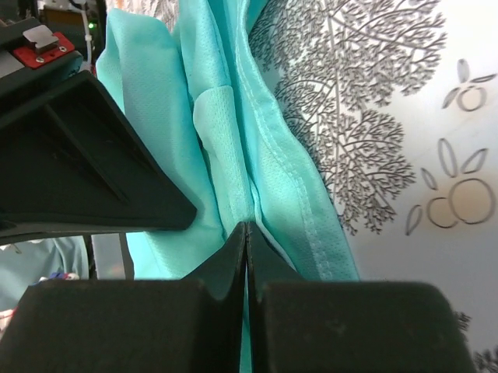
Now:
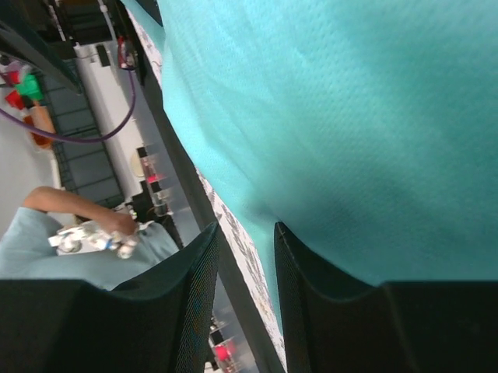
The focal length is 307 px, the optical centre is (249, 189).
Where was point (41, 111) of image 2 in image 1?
out of view
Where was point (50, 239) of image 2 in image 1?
out of view
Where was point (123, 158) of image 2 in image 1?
hidden
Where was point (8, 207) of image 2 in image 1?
out of view
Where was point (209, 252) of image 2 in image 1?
on the gripper
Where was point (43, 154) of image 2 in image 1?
out of view
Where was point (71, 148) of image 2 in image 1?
out of view
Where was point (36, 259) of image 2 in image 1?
out of view
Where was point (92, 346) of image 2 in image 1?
on the gripper
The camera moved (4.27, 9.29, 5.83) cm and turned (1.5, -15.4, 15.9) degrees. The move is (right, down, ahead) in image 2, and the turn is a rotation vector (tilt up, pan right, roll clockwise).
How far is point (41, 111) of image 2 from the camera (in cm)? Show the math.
Same point in image 1: out of view, so can't triangulate
Depth by eye ≈ 215.9 cm
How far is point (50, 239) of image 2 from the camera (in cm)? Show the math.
Same point in image 1: out of view, so can't triangulate
Depth by eye ≈ 92.8 cm
